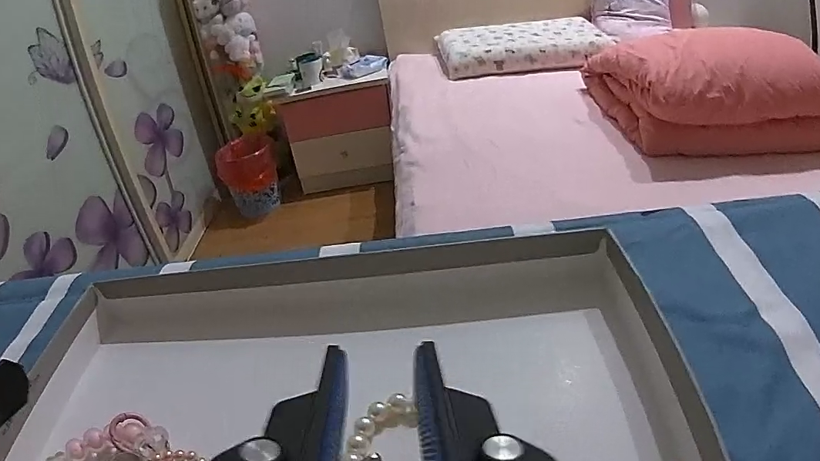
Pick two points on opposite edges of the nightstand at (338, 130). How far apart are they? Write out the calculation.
Real span ≈ 45.1 cm
Endpoints: (329, 79), (348, 186)
Apparent span = √((348 − 329)² + (186 − 79)²) = 109 px
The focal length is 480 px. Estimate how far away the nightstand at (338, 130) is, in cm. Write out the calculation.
Distance from the camera = focal length × real span / apparent span = 480 × 45.1 / 109 = 198.6 cm
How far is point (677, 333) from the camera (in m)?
0.206
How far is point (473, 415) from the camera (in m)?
0.086
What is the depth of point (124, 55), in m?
1.429
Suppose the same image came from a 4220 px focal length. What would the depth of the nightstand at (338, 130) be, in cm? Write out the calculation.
Distance from the camera = focal length × real span / apparent span = 4220 × 45.1 / 109 = 1746.1 cm
